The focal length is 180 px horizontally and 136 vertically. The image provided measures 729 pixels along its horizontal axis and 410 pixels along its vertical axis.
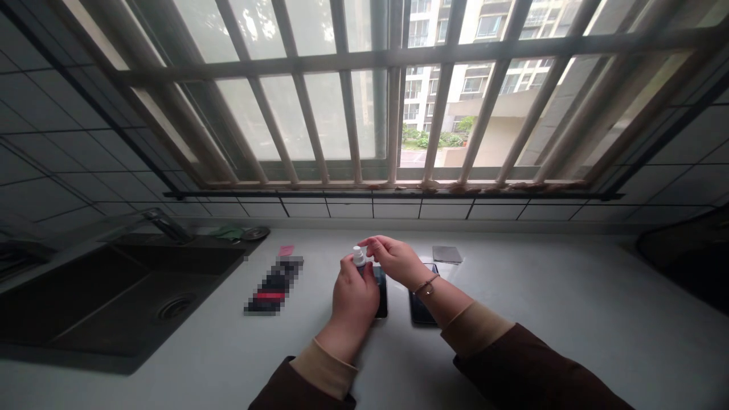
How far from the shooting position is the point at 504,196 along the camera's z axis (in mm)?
534

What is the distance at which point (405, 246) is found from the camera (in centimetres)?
35.0

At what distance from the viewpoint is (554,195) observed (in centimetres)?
51.9

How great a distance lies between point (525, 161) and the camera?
71.6cm

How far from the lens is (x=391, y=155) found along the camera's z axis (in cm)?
48.6

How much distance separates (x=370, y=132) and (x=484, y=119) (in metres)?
0.324

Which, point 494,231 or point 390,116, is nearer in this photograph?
point 390,116

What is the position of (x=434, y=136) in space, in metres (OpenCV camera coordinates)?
(0.156, -0.224, 0.441)

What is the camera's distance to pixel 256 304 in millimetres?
402

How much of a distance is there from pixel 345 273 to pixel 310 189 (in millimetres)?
363

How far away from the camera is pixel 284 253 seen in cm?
54.4

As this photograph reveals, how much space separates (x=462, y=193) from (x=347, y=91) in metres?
0.449

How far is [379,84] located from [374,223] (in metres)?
0.523

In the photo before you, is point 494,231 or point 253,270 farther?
point 494,231

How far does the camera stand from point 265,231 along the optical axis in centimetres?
65.1

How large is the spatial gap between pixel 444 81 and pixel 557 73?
205 millimetres

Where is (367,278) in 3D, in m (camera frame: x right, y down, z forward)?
(-0.005, 0.181, 0.339)

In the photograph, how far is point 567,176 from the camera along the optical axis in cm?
54.3

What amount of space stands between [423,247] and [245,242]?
62.1cm

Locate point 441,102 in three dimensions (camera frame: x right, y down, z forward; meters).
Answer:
(0.153, -0.299, 0.394)
